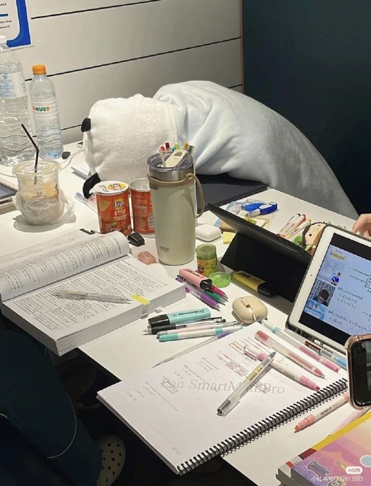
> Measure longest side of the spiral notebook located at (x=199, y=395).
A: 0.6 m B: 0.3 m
B: 0.3 m
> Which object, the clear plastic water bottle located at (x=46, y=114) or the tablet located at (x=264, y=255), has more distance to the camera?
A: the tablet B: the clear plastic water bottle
B: the clear plastic water bottle
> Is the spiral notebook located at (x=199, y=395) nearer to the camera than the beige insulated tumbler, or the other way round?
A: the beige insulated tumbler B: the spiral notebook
B: the spiral notebook
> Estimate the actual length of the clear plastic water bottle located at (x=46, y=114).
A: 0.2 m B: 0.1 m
A: 0.2 m
